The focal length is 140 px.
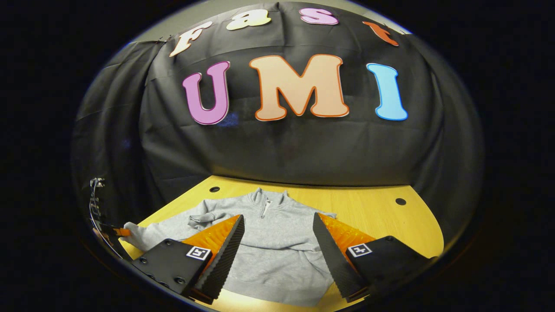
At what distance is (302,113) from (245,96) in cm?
24.3

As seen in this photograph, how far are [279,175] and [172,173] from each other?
0.661m

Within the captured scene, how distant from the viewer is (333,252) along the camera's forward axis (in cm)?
7.4

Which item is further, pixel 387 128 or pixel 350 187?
pixel 350 187

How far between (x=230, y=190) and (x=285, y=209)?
11.28 inches

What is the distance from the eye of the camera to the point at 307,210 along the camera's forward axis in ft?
1.410

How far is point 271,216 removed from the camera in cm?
42.2

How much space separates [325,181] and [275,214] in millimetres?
292

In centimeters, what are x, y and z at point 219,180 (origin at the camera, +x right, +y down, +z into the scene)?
(-31.4, 13.0, 69.4)

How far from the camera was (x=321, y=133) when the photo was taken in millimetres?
528

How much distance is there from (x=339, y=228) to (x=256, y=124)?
527mm

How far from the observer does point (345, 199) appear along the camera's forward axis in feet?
1.630

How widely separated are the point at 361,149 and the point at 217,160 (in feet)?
2.216

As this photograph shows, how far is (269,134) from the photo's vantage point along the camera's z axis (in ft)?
1.863

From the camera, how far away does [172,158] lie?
0.655 m

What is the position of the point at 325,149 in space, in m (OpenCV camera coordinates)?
(0.192, -0.047, 0.545)

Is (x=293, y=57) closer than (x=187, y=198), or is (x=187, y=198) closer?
(x=293, y=57)

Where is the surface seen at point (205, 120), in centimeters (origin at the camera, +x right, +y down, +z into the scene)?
(-33.9, -20.5, 56.3)

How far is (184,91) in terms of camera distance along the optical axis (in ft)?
1.699

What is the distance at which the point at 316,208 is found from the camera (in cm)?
46.3

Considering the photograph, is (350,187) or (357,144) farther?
(350,187)
